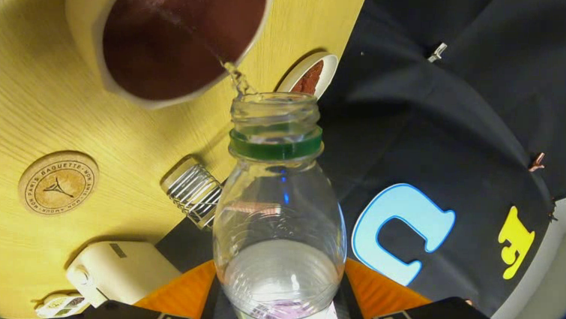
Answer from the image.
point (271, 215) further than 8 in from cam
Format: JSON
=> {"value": false}
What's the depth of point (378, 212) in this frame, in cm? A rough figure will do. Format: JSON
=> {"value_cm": 62}
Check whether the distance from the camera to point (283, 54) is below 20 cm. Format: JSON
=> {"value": false}
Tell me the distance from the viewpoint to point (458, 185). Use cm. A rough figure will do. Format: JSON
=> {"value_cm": 66}
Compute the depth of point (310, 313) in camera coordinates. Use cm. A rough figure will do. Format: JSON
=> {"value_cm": 10}
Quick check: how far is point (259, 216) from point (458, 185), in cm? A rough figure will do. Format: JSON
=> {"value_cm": 83}
